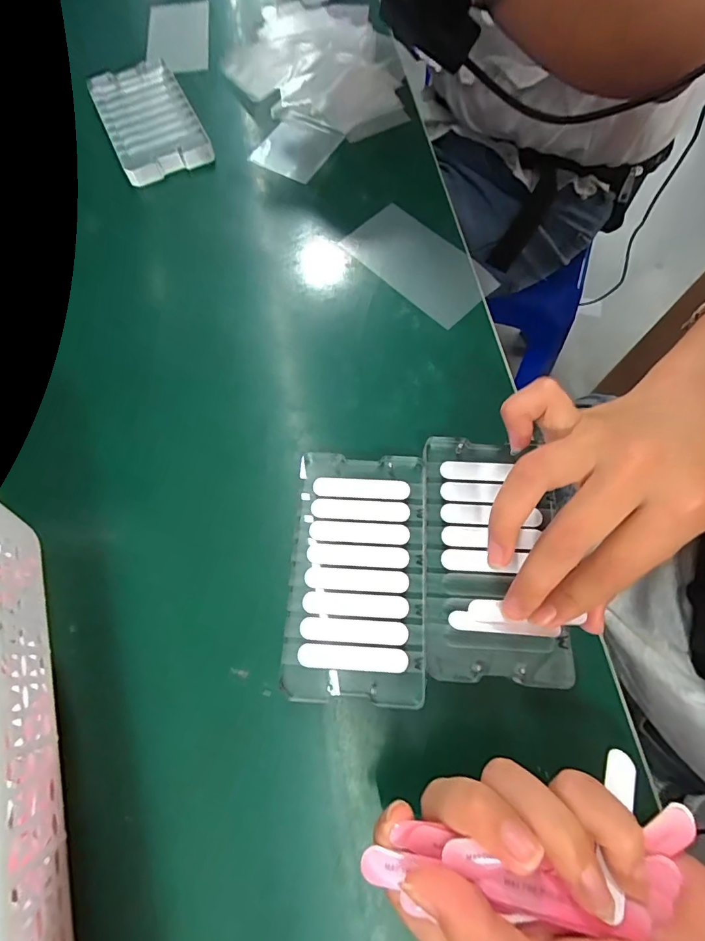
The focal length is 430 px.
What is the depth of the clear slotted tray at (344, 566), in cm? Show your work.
Edges: (339, 454), (328, 702)
Actual size ≈ 12.9 cm
Size in pixels = √((339 − 328)² + (702 − 454)²) = 248 px
Depth = focal length × actual size / size in pixels = 430 × 12.9 / 248 = 22.4 cm
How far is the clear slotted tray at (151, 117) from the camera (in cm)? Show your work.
Edges: (127, 68), (174, 174)
Actual size ≈ 9.2 cm
Size in pixels = √((174 − 127)² + (174 − 68)²) = 116 px
Depth = focal length × actual size / size in pixels = 430 × 9.2 / 116 = 34.1 cm
